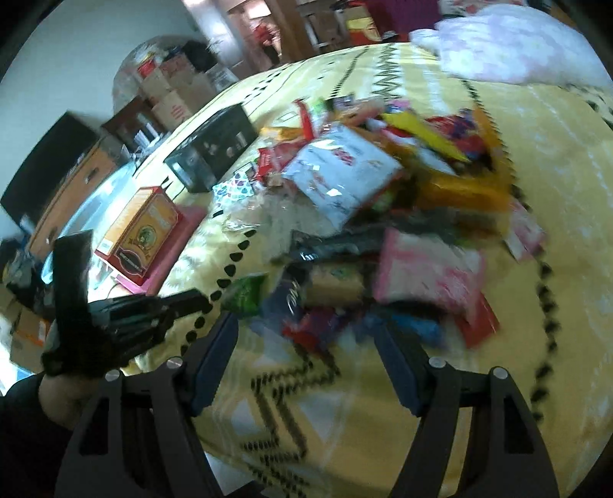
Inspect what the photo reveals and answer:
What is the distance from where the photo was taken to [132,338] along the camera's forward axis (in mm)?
127

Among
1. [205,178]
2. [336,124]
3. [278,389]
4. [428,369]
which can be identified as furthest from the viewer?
[205,178]

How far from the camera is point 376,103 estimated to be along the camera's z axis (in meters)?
0.244

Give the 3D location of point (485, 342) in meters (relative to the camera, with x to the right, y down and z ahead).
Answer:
(0.132, 0.064, 0.125)

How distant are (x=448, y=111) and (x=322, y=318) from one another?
40.5cm

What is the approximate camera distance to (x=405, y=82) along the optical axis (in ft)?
1.350

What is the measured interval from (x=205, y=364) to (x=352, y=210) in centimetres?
16.6

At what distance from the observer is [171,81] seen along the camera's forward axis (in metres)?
1.196

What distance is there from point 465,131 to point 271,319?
30.9cm

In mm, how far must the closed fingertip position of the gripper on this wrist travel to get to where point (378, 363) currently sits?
66

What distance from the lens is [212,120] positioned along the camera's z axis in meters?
0.383

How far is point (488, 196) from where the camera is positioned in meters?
0.145

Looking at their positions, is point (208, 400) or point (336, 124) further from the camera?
point (336, 124)

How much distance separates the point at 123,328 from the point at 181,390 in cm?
11.9

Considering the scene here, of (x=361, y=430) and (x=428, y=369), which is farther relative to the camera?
(x=361, y=430)

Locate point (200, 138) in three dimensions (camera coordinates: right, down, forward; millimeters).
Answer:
(-185, -205, 349)

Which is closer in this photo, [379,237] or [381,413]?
[381,413]

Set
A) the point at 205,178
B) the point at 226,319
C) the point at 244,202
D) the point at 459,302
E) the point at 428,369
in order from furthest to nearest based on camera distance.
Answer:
the point at 205,178
the point at 244,202
the point at 459,302
the point at 226,319
the point at 428,369

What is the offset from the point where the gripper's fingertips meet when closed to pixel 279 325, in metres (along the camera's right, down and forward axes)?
(-0.023, 0.024, 0.066)

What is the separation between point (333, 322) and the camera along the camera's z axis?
0.553ft

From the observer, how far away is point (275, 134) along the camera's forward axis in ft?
1.110

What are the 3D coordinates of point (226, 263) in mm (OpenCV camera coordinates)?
(-95, 10, 274)

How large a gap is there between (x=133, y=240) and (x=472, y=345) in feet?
1.313

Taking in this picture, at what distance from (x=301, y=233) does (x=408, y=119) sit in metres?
0.156

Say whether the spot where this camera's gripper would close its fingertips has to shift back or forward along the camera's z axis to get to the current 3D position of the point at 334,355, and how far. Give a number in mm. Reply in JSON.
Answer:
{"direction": "forward", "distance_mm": 33}

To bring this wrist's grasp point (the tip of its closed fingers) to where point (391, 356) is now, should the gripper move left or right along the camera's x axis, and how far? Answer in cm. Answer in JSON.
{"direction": "right", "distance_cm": 3.5}

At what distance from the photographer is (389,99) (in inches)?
15.07
